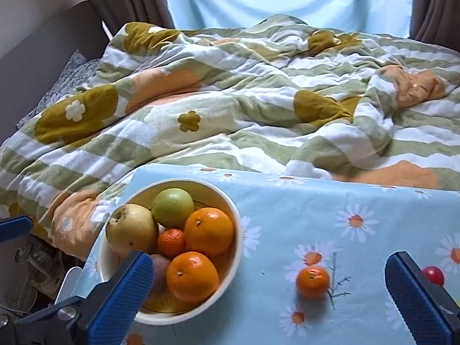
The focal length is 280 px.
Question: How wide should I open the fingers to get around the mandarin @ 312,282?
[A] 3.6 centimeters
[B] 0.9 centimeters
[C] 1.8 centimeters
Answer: [A] 3.6 centimeters

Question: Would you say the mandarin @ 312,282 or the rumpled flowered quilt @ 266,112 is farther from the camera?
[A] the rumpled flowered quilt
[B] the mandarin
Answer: [A] the rumpled flowered quilt

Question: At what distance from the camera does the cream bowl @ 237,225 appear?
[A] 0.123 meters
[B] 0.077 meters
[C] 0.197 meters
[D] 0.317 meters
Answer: [D] 0.317 meters

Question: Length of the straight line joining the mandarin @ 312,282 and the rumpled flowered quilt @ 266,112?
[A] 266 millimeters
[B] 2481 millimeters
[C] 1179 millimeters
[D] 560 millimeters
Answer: [D] 560 millimeters

